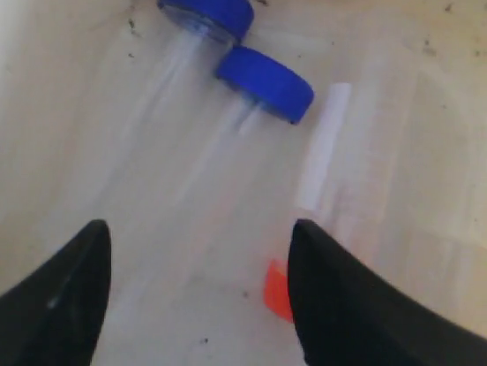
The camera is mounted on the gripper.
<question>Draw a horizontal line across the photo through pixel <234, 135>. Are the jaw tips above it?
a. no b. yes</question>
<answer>a.</answer>
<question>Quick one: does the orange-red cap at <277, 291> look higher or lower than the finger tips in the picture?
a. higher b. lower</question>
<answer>b.</answer>
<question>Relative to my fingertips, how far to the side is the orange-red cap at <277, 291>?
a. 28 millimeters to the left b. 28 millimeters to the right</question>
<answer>b.</answer>
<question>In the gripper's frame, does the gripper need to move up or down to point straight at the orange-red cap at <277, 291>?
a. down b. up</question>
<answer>a.</answer>
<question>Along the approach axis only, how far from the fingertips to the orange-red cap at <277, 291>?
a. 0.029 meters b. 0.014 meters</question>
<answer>a.</answer>
